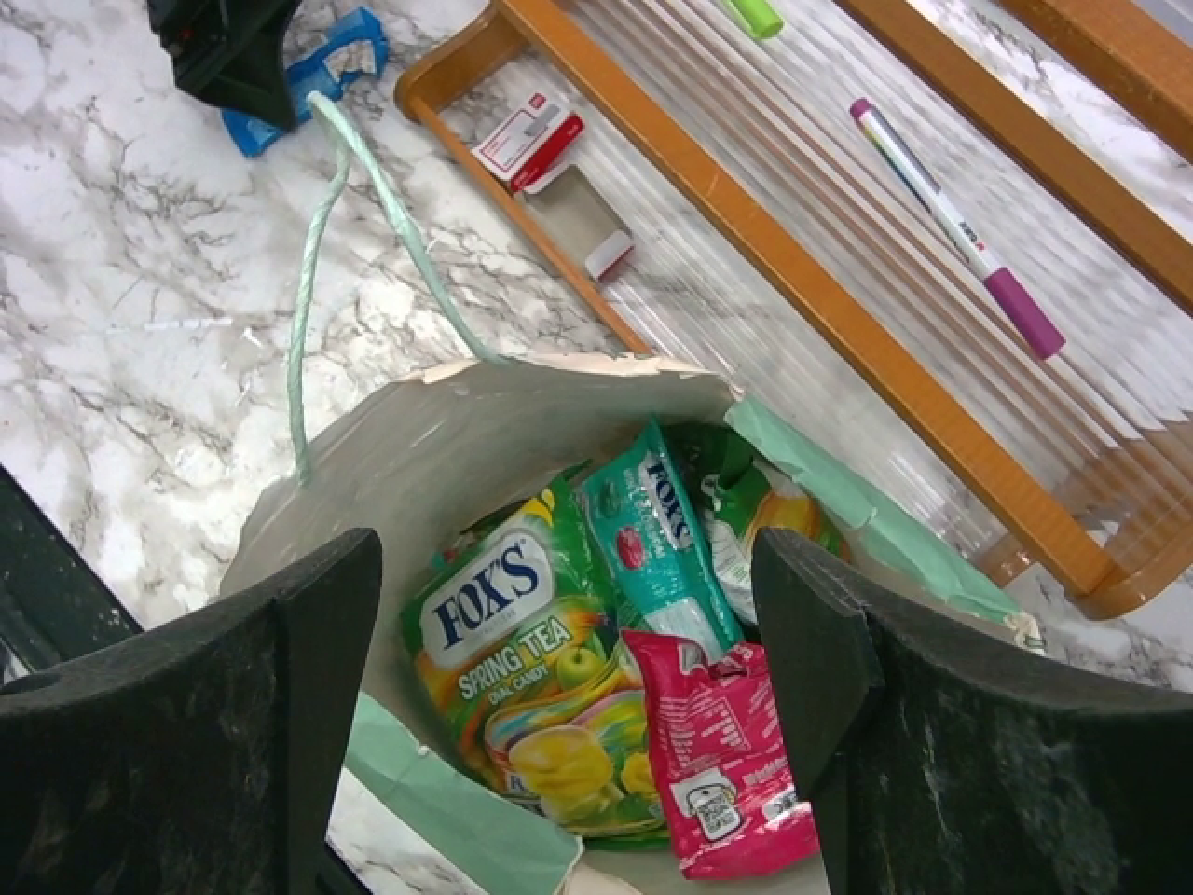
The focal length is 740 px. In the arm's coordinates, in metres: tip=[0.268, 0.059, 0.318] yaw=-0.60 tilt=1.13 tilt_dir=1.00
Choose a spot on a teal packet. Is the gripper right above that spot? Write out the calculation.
Teal packet: at (640, 511)
Spot straight below the gripper: (597, 586)
Gap right in the picture ≈ 0.017 m
Gap up in the picture ≈ 0.032 m
Picture right, in the arm's axes = (cos(yaw), sin(yaw)) = (cos(-0.60), sin(-0.60)) = (0.825, -0.565)
Picture up, in the arm's axes = (-sin(yaw), cos(yaw)) = (0.565, 0.825)
Move = gap right * picture right + gap up * picture up = 0.017 * (0.825, -0.565) + 0.032 * (0.565, 0.825) = (0.032, 0.017) m
Target = tip + move = (0.268, 0.059) + (0.032, 0.017) = (0.300, 0.076) m
Distance to move = sqrt(0.032^2 + 0.017^2) = 0.036 m
Lined up (within 0.02 m)? 0.036 >= 0.02, so no
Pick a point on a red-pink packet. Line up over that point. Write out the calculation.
Red-pink packet: at (739, 821)
Spot straight below the gripper: (597, 586)
Gap right in the picture ≈ 0.049 m
Gap up in the picture ≈ -0.083 m
Picture right, in the arm's axes = (cos(yaw), sin(yaw)) = (cos(-0.60), sin(-0.60)) = (0.825, -0.565)
Picture up, in the arm's axes = (-sin(yaw), cos(yaw)) = (0.565, 0.825)
Move = gap right * picture right + gap up * picture up = 0.049 * (0.825, -0.565) + (-0.083) * (0.565, 0.825) = (-0.006, -0.096) m
Target = tip + move = (0.268, 0.059) + (-0.006, -0.096) = (0.262, -0.037) m
Distance to move = sqrt((-0.006)^2 + (-0.096)^2) = 0.096 m
Lined up to begin with (within 0.02 m)? 0.096 >= 0.02, so no
